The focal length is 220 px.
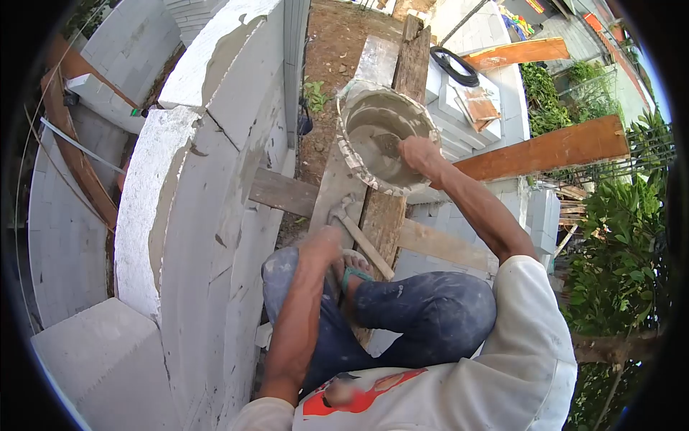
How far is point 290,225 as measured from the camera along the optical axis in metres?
2.305

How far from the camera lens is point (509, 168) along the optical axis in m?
1.234

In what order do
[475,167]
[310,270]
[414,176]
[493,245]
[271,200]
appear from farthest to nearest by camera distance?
[475,167], [271,200], [414,176], [310,270], [493,245]

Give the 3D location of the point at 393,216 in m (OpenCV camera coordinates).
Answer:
(0.155, 0.006, 0.712)

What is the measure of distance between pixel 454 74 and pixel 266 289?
1.698 meters

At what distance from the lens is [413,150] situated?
45.6 cm

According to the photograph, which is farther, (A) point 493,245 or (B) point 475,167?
(B) point 475,167

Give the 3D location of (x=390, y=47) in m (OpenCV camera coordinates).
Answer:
(0.189, -0.705, 0.724)

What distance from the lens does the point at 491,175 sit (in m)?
1.378

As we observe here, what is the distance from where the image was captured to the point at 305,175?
7.814 ft

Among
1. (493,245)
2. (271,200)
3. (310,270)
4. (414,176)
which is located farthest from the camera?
(271,200)

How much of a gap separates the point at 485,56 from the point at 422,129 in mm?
2022

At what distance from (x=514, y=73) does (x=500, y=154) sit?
822mm

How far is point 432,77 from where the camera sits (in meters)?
1.393

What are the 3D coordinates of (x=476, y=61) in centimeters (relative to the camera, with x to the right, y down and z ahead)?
(132.7, -154.7, 154.1)

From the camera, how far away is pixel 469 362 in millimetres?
194

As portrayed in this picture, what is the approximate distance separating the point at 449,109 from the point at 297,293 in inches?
57.66

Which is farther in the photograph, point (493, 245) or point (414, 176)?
point (414, 176)

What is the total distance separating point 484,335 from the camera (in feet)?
0.749

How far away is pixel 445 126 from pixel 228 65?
1699 mm

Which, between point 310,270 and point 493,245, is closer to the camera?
point 493,245

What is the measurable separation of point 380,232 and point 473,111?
124.1 centimetres

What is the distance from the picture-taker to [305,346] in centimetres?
32.4
